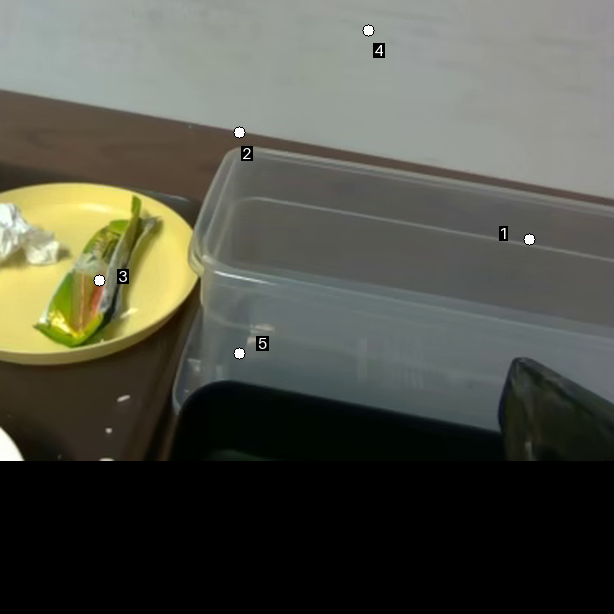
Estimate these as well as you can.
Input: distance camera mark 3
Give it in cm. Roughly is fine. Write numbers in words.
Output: Thirty-three centimetres
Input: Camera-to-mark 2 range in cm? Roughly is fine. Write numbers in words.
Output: Sixty centimetres
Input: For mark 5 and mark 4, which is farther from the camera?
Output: Mark 4
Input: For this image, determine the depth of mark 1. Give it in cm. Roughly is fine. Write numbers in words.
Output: Thirty-five centimetres
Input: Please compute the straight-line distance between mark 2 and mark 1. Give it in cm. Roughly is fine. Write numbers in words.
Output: Thirty-five centimetres
